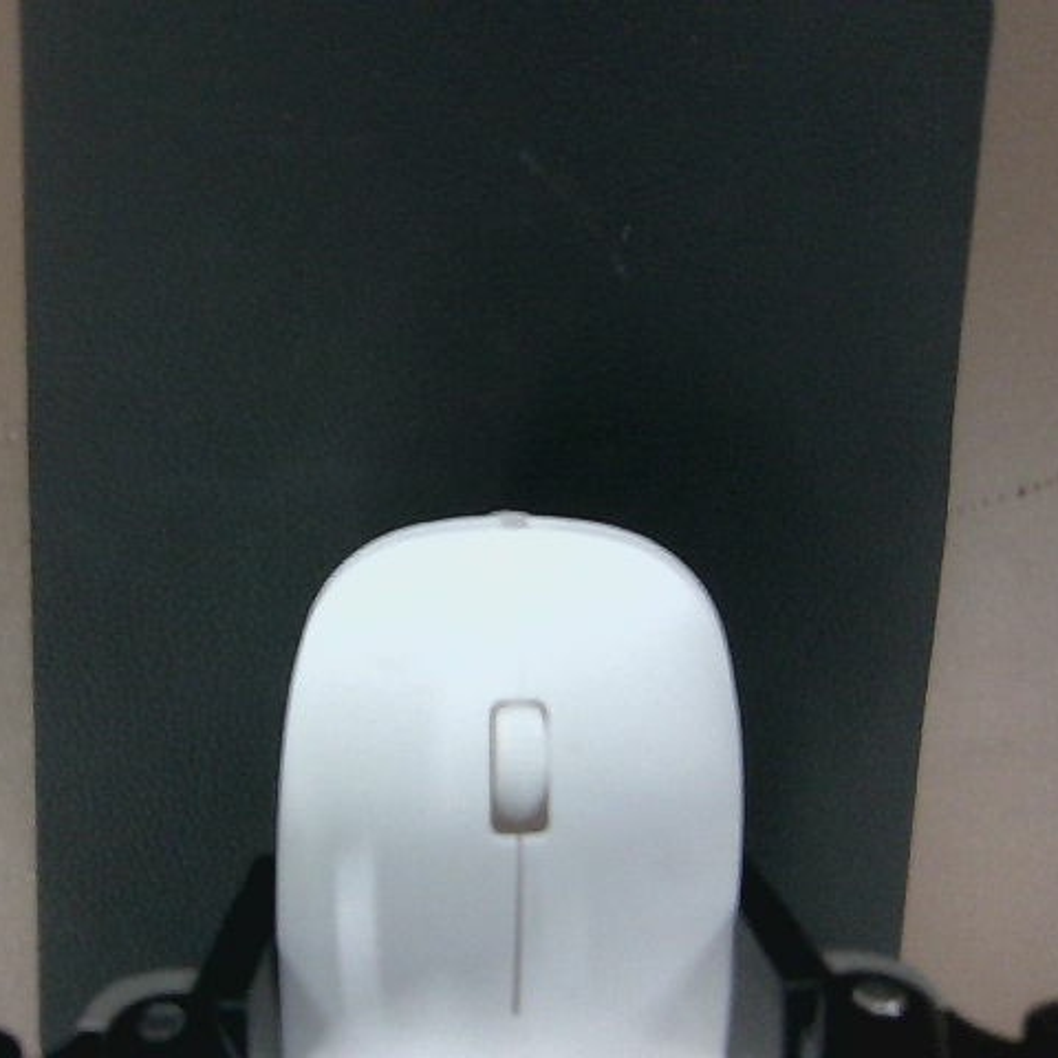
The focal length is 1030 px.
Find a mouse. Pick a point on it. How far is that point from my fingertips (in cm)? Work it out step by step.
Where the fingertips would meet: at (492, 898), depth ≈ 16.0 cm
Mouse: at (508, 827), depth ≈ 12.5 cm
Forward = object depth − fingertip depth = 12.5 − 16.0 = -3.5 cm
Right of the fingertips ≈ -0.1 cm
Down from the fingertips ≈ -2.1 cm
Straight-line distance = √(forward² + right² + down²) = √((-3.5)² + (-0.1)² + (-2.1)²) = 4.1 cm
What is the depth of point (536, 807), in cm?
12.5
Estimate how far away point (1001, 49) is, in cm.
17.8
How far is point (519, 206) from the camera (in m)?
0.17
